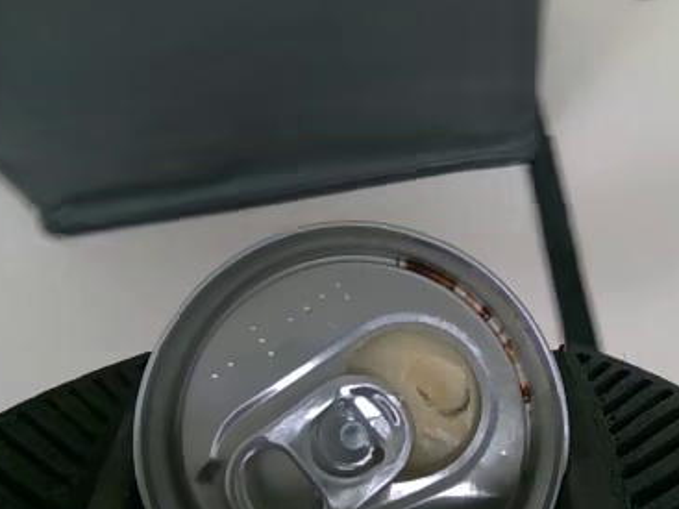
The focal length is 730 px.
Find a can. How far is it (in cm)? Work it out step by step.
Position in the image: (352, 443)
Endpoints: (135, 439), (567, 439)
Apparent span = 567 - 135 = 432 px
Real span ≈ 5.4 cm
Depth = focal length * real span / apparent span = 730 * 5.4 / 432 = 9.1 cm
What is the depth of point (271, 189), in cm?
41.7
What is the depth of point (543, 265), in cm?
39.5
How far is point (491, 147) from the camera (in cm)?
41.2
